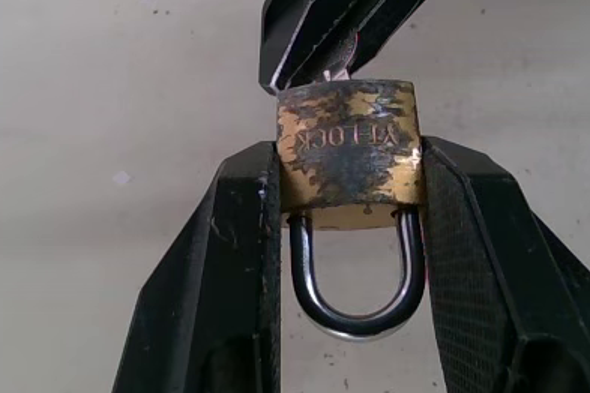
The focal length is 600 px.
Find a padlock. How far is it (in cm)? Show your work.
Position in the image: (349, 140)
Opposite edges: (345, 80), (361, 339)
Size in pixels = √((361 - 345)² + (339 - 80)²) = 259 px
Actual size ≈ 4.2 cm
Distance = focal length × actual size / size in pixels = 600 × 4.2 / 259 = 9.7 cm
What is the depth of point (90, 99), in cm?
21.1
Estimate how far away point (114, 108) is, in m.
0.208
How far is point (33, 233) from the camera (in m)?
0.179
